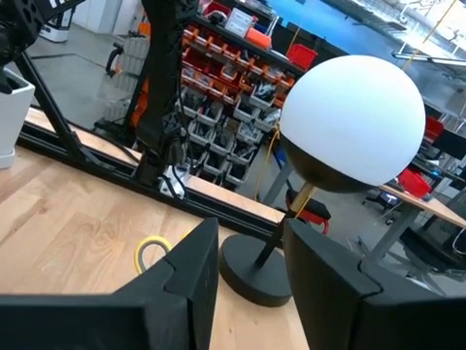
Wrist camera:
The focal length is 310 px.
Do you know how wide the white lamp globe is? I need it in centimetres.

~18.4 cm

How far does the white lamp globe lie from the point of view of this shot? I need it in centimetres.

~39.8 cm

